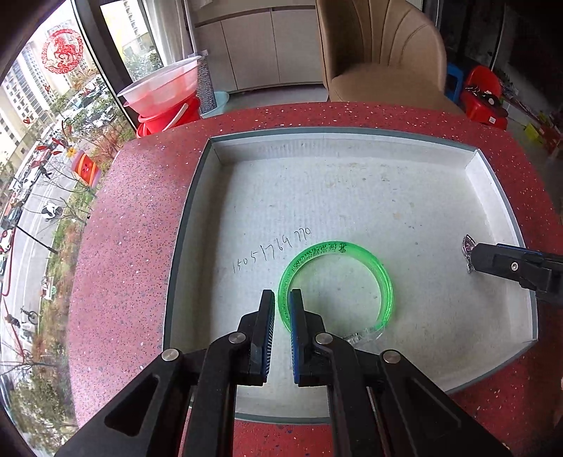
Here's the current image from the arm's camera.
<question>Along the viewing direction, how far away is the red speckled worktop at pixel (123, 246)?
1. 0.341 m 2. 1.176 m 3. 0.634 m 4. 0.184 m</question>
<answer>4</answer>
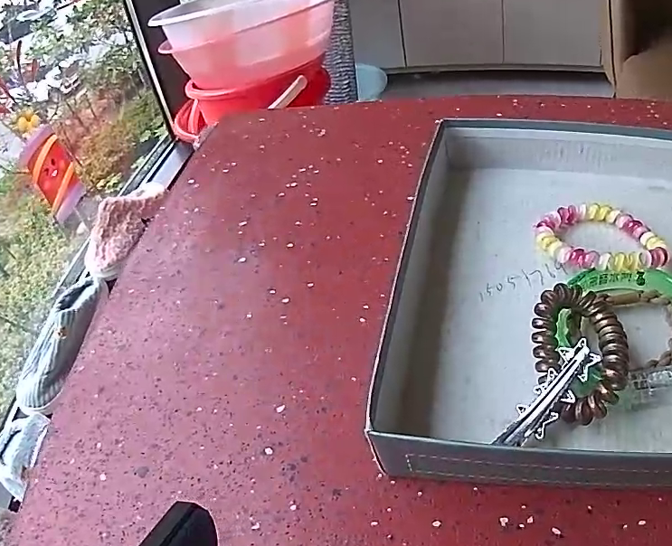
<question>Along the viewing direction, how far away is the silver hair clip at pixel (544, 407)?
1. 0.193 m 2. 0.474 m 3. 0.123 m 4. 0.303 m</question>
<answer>1</answer>
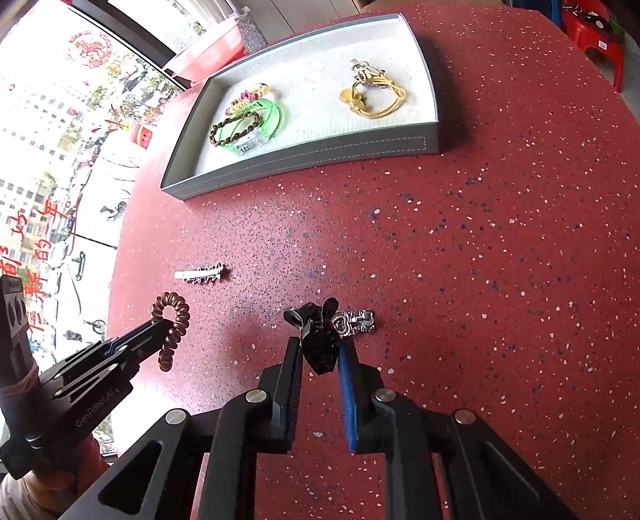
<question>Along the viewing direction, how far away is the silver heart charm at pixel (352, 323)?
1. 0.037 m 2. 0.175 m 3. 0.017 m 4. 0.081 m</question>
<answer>2</answer>
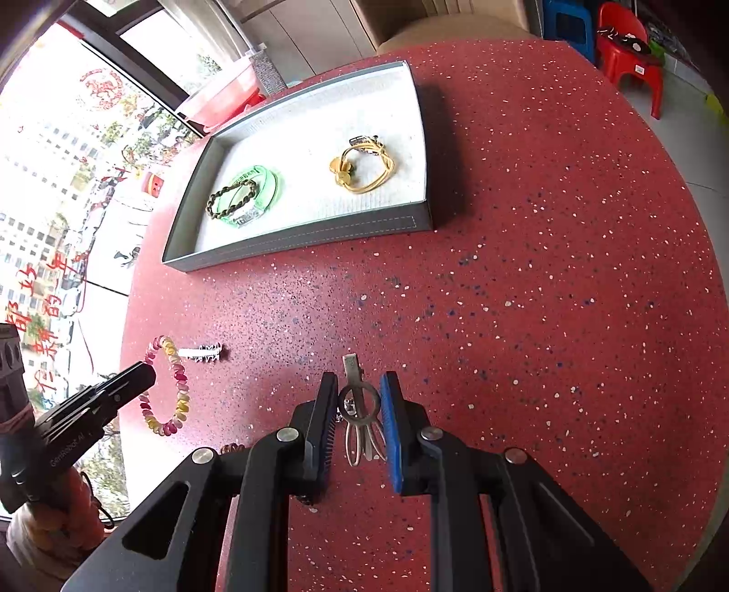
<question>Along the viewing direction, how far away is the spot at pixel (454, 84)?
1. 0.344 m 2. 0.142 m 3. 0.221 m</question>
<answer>3</answer>
